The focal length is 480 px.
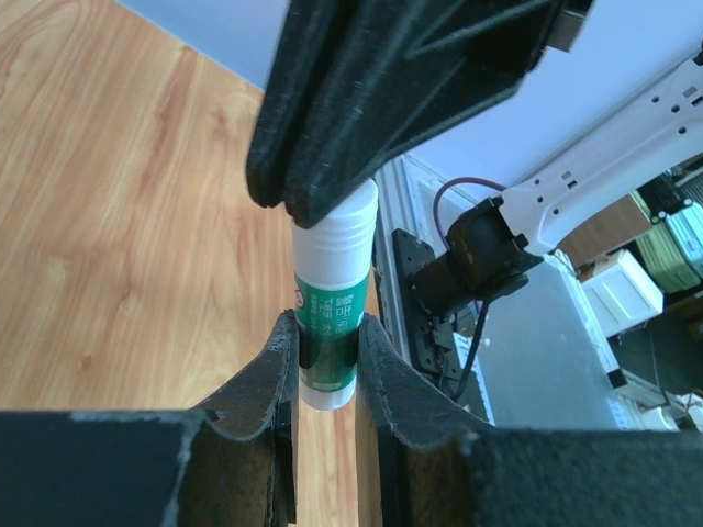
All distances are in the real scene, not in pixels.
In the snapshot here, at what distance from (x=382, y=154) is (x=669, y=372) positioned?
14.006ft

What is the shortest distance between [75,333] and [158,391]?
63 mm

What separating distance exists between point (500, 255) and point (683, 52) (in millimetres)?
512

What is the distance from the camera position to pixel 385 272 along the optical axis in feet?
1.82

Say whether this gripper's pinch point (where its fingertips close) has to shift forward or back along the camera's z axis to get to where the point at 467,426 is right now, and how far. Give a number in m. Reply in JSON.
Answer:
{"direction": "back", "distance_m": 0.078}

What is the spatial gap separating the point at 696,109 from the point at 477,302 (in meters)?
0.32

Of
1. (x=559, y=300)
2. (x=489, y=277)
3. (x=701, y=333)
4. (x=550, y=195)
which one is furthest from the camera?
(x=701, y=333)

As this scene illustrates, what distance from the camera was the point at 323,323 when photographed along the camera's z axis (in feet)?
0.41

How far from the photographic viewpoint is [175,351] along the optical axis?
32.7 centimetres

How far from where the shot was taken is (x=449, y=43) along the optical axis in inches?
4.07

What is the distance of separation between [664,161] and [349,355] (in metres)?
0.38

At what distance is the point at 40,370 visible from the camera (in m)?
0.27

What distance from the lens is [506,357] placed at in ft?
2.08

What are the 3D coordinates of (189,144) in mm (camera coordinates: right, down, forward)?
(-157, -115, 456)

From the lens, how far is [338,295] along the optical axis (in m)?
0.12

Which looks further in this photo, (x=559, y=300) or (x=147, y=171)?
(x=559, y=300)

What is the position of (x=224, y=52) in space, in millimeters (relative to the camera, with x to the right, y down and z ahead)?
(-172, -287, 640)

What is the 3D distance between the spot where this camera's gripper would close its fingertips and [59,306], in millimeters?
229

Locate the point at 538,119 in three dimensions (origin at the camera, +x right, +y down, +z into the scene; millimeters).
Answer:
(299, -231, 768)

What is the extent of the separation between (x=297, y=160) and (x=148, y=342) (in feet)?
0.89

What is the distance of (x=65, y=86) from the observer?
0.39 metres

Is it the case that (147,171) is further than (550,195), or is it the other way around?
(550,195)

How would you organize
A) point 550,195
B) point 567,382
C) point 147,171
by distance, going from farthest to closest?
point 567,382, point 550,195, point 147,171

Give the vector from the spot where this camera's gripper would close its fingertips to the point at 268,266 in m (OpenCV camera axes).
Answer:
(-0.070, -0.016, 0.286)

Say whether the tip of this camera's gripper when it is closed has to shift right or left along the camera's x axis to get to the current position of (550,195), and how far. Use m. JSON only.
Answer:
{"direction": "right", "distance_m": 0.188}

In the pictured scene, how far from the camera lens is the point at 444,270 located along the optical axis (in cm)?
52.1
